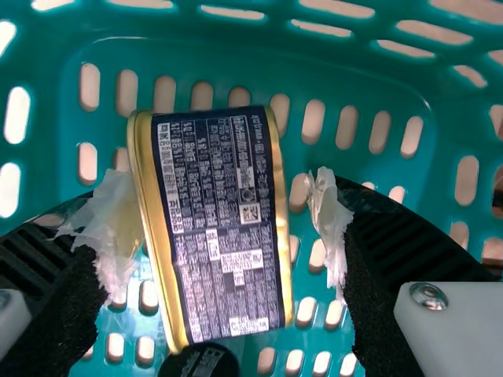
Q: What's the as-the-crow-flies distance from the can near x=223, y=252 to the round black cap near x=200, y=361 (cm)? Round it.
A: 8 cm
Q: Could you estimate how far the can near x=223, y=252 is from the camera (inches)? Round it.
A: 4 in
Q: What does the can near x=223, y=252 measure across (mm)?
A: 49 mm
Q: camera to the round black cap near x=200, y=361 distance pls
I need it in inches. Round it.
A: 6 in
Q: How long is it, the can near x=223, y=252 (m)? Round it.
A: 0.08 m
